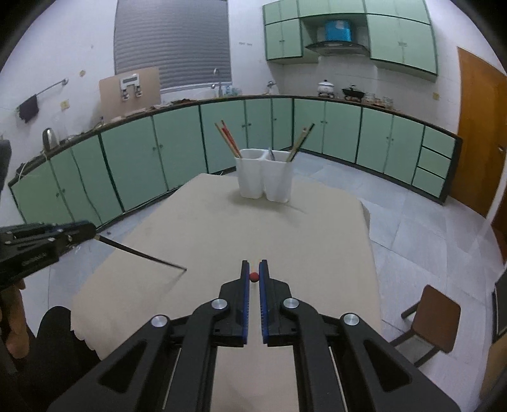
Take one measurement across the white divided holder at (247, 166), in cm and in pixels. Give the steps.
Actual size ≈ 13.7 cm
Edges: (247, 197), (251, 149)
Size in the image = sqrt((251 - 247)^2 + (197 - 149)^2) = 48 px
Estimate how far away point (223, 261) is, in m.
0.36
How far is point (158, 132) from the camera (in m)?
1.32
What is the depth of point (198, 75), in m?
1.75
